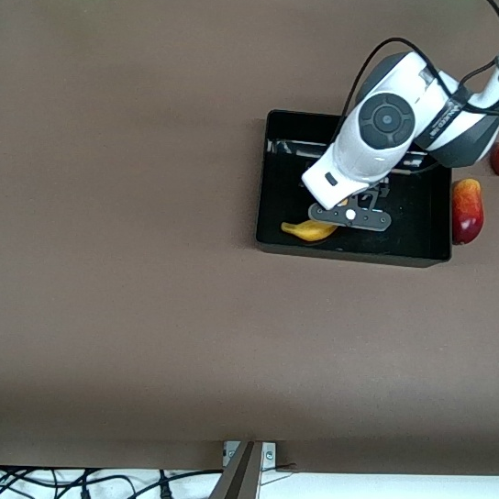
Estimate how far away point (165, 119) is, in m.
1.16
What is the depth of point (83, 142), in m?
1.14
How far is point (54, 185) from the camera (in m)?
1.11
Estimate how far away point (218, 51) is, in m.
1.21
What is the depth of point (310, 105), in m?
1.17
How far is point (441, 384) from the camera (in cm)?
100.0
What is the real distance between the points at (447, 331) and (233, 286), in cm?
37.6
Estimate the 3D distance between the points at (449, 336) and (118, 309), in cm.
57.0
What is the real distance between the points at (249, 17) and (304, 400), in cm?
74.3
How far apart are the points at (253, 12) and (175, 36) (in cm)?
16.7
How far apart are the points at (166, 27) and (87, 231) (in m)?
0.45
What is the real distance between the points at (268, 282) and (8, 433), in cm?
49.1
